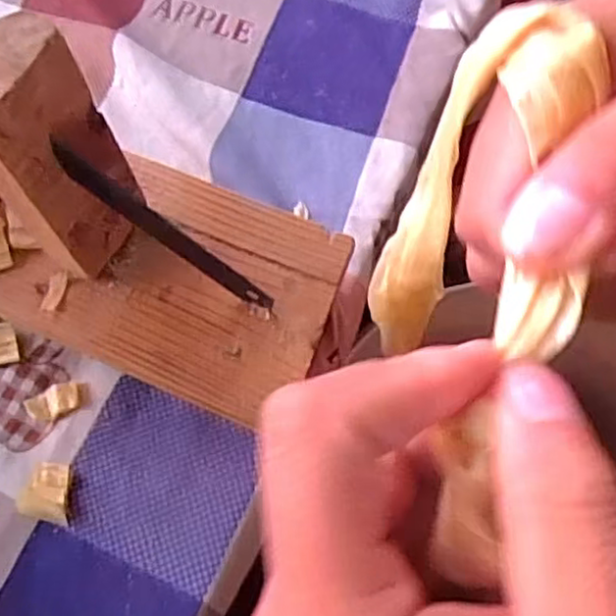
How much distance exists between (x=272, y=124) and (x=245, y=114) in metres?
0.015

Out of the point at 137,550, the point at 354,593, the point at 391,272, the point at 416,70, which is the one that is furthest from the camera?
the point at 416,70

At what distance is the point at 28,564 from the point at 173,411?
81 mm

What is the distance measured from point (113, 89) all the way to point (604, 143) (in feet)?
0.947

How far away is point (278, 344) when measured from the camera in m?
0.264

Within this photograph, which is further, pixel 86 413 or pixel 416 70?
pixel 416 70

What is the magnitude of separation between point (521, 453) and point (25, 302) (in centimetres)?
21.6

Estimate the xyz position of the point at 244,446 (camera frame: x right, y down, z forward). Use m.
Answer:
(-0.026, 0.057, 0.282)

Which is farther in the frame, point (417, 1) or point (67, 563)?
point (417, 1)

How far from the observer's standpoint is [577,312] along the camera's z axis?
14.1cm

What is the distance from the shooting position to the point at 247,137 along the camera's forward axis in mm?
346

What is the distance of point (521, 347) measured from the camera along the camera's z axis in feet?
0.469

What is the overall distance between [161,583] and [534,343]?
0.186 meters

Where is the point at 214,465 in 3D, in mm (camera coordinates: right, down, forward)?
(-39, 65, 281)

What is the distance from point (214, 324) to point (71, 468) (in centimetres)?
8.6

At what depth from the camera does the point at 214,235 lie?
0.285 metres

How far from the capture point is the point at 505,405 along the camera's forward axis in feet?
0.427

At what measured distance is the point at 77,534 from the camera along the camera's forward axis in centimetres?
27.1

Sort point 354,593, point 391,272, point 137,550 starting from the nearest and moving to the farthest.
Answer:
1. point 354,593
2. point 391,272
3. point 137,550

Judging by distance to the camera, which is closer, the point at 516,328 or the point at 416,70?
the point at 516,328

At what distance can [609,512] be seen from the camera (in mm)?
113

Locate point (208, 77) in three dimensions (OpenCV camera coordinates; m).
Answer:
(-0.053, -0.122, 0.364)

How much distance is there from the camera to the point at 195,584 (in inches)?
10.29
